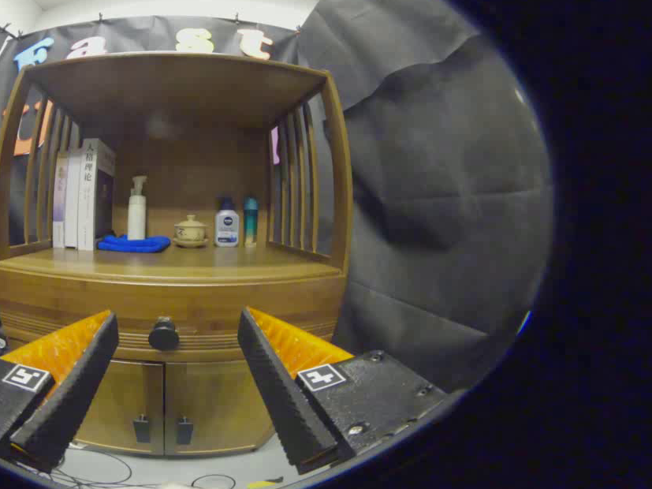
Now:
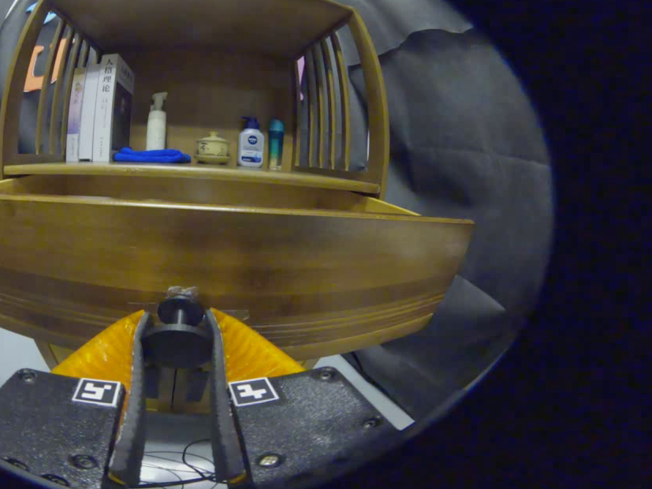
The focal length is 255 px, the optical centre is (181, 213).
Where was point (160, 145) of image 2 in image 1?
[141, 231]
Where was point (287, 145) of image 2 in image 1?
[261, 221]
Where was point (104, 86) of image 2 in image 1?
[86, 174]
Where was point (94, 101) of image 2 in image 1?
[77, 189]
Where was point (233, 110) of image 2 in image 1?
[210, 188]
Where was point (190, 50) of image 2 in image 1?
[167, 127]
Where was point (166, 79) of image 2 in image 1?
[146, 156]
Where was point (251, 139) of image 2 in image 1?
[227, 220]
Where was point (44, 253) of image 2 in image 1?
hidden
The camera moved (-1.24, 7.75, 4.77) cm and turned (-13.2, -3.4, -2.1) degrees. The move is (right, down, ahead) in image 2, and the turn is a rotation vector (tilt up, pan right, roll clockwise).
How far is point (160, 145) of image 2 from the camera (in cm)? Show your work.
Match in image 1: (141, 231)
Lens distortion: too large to triangulate
Depth by eye ~ 56.9 cm
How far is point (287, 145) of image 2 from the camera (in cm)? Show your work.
Match in image 1: (261, 221)
Lens distortion: too large to triangulate
Depth by eye ~ 59.2 cm
